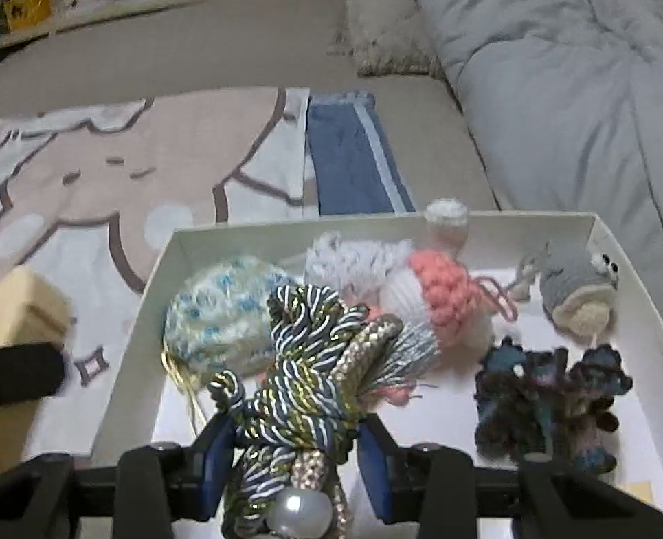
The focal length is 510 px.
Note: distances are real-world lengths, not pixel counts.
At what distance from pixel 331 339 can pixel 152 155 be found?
451 mm

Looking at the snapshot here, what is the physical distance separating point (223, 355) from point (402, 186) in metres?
0.254

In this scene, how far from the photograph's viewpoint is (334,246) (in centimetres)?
34.4

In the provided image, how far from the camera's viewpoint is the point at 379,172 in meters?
0.485

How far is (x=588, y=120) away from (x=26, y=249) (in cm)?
52.1

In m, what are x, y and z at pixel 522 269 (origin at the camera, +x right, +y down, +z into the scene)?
(0.137, -0.001, 0.348)

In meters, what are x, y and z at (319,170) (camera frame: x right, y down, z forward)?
(-0.011, -0.093, 0.472)

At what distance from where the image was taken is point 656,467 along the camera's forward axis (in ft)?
0.788

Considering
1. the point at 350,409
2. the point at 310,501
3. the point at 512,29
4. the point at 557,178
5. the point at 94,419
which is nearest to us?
the point at 310,501

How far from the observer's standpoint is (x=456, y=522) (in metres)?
0.066

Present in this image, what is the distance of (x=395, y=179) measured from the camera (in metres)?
0.482

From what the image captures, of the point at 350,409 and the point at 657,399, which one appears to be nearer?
the point at 350,409

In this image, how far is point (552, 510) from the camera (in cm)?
6.7

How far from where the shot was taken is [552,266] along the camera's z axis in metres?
0.318

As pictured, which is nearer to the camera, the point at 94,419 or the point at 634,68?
the point at 94,419

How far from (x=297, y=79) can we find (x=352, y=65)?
0.100m

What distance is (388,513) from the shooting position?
0.091 meters

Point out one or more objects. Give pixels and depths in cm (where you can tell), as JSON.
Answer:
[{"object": "blue-speckled crochet pouch", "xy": [220, 317], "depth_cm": 31.3}, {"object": "grey duvet", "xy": [598, 49], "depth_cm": 45.8}, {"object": "twisted cord ornament", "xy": [302, 372]}]
